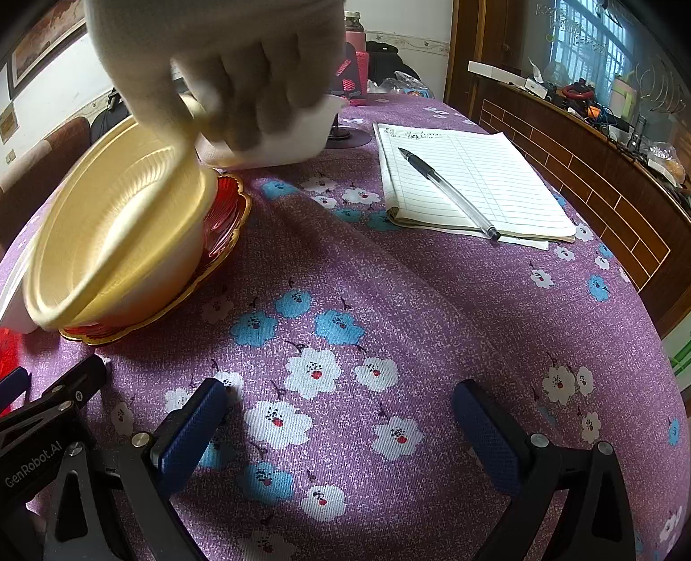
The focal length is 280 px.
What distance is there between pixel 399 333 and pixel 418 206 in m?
0.108

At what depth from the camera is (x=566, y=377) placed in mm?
111

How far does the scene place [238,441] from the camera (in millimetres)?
91

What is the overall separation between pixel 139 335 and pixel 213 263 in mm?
65

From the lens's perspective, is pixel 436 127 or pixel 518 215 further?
pixel 436 127

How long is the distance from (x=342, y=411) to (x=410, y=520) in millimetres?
56

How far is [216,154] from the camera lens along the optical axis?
0.175 metres

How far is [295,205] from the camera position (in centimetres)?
17.0

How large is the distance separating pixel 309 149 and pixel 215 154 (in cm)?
7.2

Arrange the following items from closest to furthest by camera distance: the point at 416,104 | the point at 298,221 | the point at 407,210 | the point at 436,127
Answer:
the point at 298,221, the point at 407,210, the point at 436,127, the point at 416,104

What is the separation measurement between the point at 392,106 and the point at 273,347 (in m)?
0.463

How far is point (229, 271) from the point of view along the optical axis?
152 millimetres

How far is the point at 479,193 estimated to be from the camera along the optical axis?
0.208 meters

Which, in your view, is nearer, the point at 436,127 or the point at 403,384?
the point at 403,384

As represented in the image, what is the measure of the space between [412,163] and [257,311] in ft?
0.617

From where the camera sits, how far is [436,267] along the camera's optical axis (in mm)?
159

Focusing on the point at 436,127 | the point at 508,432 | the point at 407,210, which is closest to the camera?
the point at 508,432

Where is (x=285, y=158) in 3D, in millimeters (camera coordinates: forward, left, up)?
(184, 43, 90)

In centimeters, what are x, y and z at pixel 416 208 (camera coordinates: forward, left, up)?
(19.1, -5.2, 5.3)

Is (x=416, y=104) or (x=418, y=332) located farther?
(x=416, y=104)

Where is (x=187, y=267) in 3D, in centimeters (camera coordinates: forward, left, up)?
(11.2, 7.3, 0.7)

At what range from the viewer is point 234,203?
6.34 inches

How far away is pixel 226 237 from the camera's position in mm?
140
